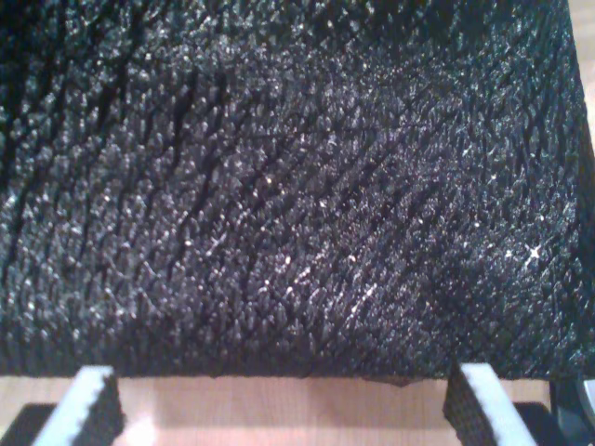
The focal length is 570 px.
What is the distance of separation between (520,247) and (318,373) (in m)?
0.11

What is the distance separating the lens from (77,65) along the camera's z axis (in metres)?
0.24

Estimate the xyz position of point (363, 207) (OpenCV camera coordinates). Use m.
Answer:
(0.028, -0.009, 0.248)

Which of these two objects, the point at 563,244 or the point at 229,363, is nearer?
the point at 229,363

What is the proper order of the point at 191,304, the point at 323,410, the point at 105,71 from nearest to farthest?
the point at 191,304, the point at 105,71, the point at 323,410

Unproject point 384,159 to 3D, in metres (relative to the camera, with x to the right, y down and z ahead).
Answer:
(0.039, -0.031, 0.258)

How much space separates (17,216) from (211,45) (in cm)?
11.2

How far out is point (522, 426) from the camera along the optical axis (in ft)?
0.34

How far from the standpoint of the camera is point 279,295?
23.1 centimetres

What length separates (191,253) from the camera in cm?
22.7

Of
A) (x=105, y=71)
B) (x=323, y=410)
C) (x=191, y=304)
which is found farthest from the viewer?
(x=323, y=410)

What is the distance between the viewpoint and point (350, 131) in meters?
0.26

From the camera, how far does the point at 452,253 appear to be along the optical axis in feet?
0.82

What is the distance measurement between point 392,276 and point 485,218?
0.05m

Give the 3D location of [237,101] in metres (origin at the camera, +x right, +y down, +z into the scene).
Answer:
(-0.027, -0.056, 0.251)

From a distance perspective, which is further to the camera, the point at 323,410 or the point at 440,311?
the point at 323,410

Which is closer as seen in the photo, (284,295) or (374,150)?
(284,295)

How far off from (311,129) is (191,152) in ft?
0.18

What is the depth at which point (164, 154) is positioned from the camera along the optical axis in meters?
0.24

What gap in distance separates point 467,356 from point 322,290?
69 millimetres

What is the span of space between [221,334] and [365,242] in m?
0.07

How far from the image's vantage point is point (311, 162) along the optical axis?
0.819 feet

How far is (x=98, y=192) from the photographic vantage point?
0.23 m
